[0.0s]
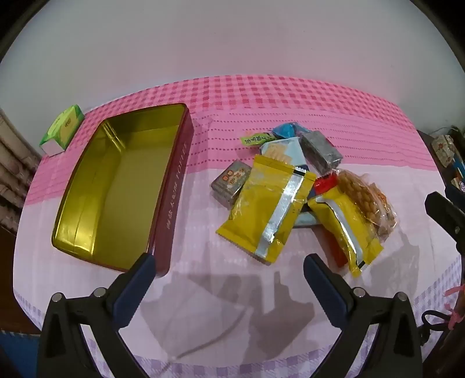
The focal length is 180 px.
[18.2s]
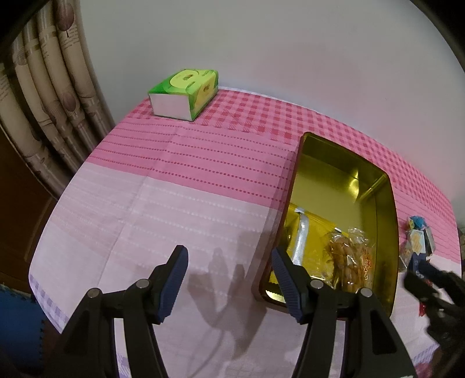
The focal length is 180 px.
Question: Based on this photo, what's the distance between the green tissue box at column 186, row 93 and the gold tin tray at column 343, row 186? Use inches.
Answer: 12.0 inches.

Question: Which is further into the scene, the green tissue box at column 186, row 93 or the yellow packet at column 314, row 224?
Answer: The green tissue box.

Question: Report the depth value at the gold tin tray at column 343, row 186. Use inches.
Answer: 9.8 inches.

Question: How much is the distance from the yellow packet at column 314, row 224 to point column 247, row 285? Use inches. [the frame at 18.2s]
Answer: 3.8 inches.

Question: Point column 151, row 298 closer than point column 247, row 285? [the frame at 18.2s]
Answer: Yes.

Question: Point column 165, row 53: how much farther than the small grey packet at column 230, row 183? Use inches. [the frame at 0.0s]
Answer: 3.6 inches.

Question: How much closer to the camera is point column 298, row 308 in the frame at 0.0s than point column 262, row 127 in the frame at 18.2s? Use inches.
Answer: 6.0 inches.

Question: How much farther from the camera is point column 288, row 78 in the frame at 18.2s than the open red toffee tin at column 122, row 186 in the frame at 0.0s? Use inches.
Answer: 3.5 inches.

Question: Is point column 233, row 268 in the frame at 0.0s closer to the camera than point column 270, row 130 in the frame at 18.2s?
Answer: Yes.

